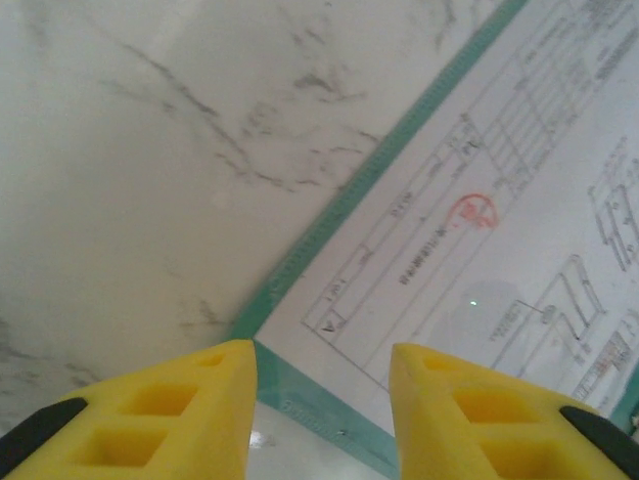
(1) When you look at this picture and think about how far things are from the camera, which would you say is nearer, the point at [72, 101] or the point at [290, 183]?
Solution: point at [72, 101]
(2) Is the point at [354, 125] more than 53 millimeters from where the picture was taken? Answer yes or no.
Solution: Yes
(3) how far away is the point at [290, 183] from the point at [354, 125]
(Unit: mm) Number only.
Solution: 23
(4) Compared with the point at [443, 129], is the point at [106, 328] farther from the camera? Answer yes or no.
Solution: No
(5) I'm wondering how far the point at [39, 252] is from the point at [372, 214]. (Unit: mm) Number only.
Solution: 78
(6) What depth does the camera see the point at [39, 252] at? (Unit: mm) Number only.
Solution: 76
